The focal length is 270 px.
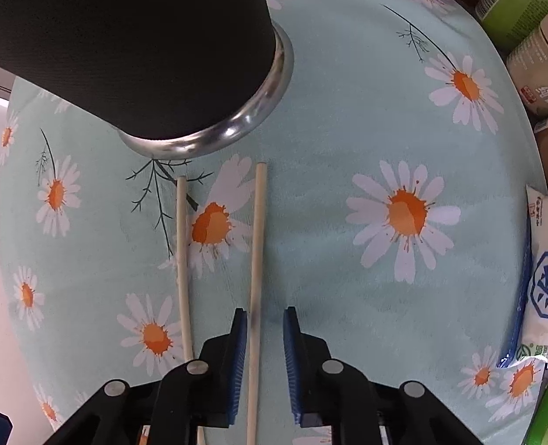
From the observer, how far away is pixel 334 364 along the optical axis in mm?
76

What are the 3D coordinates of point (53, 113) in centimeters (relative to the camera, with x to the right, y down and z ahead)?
(-19.2, -10.5, 16.4)

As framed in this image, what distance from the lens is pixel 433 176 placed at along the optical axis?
0.125 meters

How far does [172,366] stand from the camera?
13.7 cm

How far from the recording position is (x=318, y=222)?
13.2 centimetres

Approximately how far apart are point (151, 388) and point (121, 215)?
112mm

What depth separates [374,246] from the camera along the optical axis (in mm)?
128

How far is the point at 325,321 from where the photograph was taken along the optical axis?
0.129 m

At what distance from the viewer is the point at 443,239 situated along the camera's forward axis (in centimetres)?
12.3

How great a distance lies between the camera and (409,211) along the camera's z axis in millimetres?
126

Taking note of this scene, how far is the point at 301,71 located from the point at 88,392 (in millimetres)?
276

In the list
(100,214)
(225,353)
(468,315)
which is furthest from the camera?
(100,214)

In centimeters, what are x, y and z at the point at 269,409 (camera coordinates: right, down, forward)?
(-0.2, 10.8, 12.9)

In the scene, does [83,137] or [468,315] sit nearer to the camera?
[468,315]

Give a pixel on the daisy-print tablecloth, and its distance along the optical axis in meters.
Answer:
(353, 267), 0.128 meters

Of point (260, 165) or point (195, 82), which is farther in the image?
point (260, 165)

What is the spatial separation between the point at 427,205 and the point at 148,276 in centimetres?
15.9

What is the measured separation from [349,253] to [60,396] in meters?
0.277
